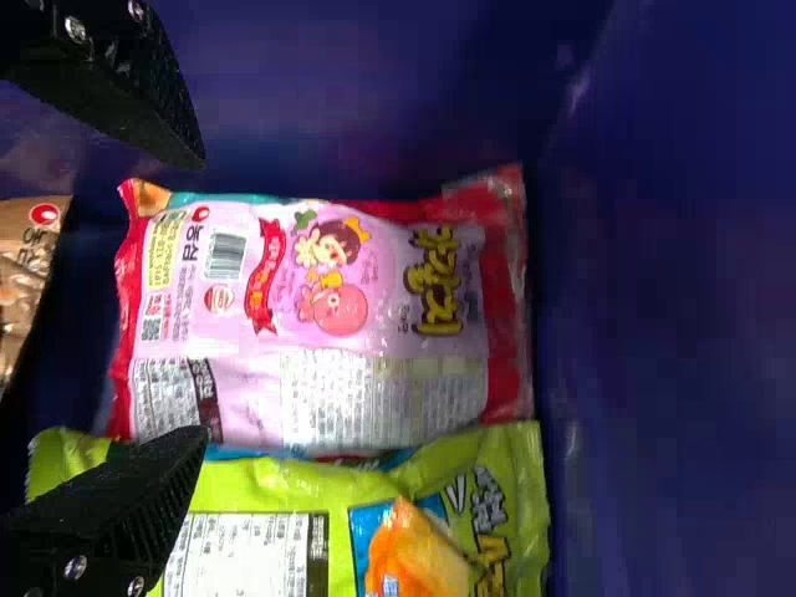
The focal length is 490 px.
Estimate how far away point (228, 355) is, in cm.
24.1
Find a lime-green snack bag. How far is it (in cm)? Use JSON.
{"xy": [275, 525], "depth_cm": 20.4}
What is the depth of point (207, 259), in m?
0.25
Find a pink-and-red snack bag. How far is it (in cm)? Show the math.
Pixel: (307, 323)
Edges: (121, 319), (524, 306)
Apparent size = √((524 - 121)² + (319 - 306)²) = 403 px
True size ≈ 21.6 cm
Distance = focal length · true size / apparent size = 490 · 21.6 / 403 = 26.3 cm
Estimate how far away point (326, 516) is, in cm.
20.6
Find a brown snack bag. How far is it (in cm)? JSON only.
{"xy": [31, 220], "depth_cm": 28.5}
